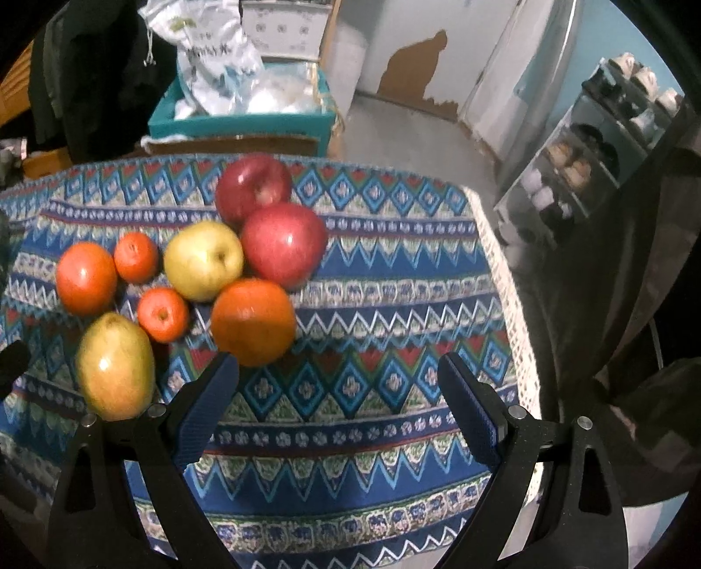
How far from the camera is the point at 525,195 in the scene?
0.836 m

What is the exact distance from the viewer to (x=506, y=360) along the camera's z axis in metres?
0.224

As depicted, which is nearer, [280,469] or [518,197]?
[280,469]

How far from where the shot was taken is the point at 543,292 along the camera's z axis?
1.992 feet

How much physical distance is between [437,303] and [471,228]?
0.116 meters

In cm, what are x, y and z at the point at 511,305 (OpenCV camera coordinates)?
(18.9, 2.5, 25.2)

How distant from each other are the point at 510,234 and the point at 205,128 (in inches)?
41.24

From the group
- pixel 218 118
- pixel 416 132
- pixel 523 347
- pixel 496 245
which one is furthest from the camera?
pixel 416 132

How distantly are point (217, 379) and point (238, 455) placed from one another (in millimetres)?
117

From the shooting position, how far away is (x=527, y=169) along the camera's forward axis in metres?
0.795

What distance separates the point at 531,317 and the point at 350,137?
967mm

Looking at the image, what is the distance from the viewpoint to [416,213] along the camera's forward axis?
30.3 centimetres

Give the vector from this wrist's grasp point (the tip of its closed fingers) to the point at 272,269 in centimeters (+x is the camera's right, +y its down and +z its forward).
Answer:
(-4.9, -4.6, 6.1)

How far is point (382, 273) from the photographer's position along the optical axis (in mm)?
268

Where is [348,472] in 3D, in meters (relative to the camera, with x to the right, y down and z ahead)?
(0.008, 0.144, 0.169)

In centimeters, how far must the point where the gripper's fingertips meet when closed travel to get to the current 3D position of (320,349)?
9.6

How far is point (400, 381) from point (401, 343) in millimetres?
35

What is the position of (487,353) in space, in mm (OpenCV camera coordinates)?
(146, 69, 232)

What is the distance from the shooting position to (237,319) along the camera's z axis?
0.169m

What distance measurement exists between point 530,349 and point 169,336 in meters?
0.340

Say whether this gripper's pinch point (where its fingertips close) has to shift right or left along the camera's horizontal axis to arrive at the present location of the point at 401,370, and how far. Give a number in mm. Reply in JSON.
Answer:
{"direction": "right", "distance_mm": 53}

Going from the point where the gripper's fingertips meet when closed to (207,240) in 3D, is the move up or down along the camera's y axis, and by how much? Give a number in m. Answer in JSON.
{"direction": "up", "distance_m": 0.066}

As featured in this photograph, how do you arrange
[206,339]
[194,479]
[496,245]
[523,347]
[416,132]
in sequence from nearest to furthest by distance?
[194,479] → [206,339] → [523,347] → [496,245] → [416,132]

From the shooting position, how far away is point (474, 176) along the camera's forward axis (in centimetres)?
113.4

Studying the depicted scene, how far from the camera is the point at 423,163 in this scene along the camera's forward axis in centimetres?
106.6

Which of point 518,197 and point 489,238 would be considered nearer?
point 489,238

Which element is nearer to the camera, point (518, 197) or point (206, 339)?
point (206, 339)
